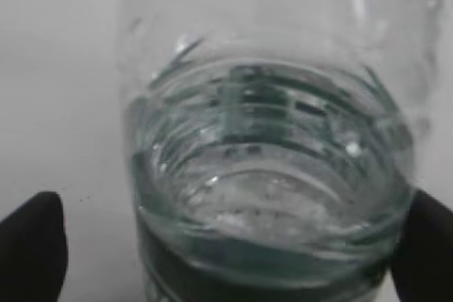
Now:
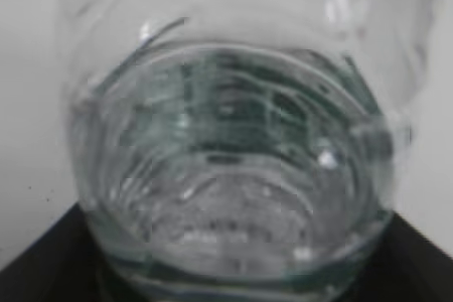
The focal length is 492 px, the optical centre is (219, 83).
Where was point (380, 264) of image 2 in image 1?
on the gripper
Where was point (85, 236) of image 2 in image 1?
on the gripper
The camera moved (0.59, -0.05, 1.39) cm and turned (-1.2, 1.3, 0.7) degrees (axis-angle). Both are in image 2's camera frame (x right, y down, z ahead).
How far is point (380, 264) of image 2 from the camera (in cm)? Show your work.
Match in image 1: it moves with the camera, so can't triangulate
Depth by eye ≈ 9.4 cm
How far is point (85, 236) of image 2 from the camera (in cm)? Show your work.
Match in image 1: it moves with the camera, so can't triangulate
Depth by eye ≈ 9.6 cm
